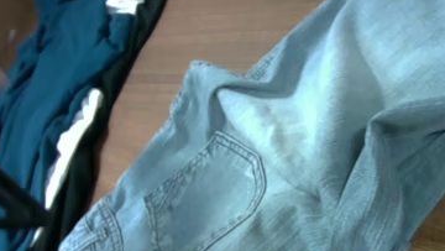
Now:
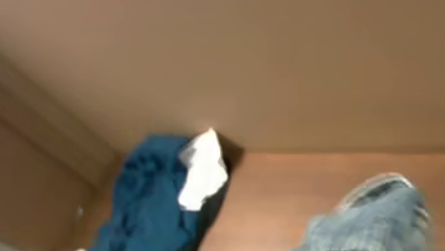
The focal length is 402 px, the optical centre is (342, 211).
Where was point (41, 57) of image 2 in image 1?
out of view
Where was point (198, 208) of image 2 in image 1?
[132, 10]
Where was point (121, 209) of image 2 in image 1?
[41, 19]
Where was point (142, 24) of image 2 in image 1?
out of view
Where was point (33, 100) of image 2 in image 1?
out of view
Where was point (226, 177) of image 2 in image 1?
out of view
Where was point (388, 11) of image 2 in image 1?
out of view
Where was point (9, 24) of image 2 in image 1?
out of view
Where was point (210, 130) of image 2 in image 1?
out of view
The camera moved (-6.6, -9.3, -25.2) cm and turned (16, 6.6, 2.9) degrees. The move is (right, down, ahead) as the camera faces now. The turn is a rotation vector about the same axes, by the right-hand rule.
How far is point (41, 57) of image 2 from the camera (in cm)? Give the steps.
Match in image 1: out of view, so can't triangulate
Depth by eye ≈ 73.4 cm
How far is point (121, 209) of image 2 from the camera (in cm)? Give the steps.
Match in image 1: (41, 19)
Lens distortion: small
With the camera's turn undone = (41, 19) rotated by (-16, -6.6, -2.9) degrees = (-14, 148)
Shift in x = -14 − 121 = -135 px
Pixels from centre = -14 − 342 = -356 px
Depth = (focal length × move right − pixels from centre × move ahead) ÷ shift = (402 × (-6.6) − (-356) × (-25.2)) ÷ (-135) = (-2653.2 − 8971.2) ÷ (-135) = -11624.4 ÷ (-135) = 86.1 cm
